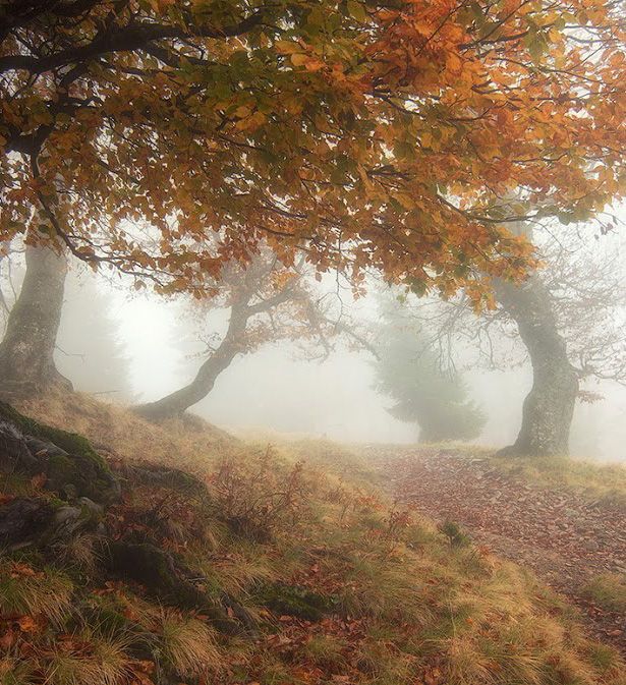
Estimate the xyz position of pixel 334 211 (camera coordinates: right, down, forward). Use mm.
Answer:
(212, -1302, 4414)

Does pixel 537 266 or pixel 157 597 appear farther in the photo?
pixel 537 266

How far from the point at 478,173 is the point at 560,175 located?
0.78 meters

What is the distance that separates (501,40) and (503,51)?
61 centimetres

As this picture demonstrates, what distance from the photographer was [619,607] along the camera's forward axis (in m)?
5.28

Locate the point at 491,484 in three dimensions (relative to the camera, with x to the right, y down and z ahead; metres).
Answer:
(4.26, 3.41, 10.65)

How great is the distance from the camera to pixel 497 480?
10875 mm

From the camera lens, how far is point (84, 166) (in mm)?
3896

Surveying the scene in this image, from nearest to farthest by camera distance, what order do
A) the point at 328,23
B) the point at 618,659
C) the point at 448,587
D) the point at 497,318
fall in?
the point at 328,23, the point at 618,659, the point at 448,587, the point at 497,318

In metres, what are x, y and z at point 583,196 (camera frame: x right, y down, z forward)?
(2.23, -1.20, 3.67)

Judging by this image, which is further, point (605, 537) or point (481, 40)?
point (605, 537)

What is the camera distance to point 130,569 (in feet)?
13.0

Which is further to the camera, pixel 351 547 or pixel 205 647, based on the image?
pixel 351 547

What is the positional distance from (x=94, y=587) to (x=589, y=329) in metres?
17.4

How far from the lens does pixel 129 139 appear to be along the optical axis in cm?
422

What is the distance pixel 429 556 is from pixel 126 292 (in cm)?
1698

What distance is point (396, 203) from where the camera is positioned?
133 inches

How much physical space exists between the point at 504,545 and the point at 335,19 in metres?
7.71

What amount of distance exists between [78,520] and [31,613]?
107 centimetres

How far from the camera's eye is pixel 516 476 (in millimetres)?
10812

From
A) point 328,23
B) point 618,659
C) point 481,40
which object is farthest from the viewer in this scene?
point 618,659

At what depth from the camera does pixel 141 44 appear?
3.38m

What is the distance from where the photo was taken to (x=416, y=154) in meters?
2.98
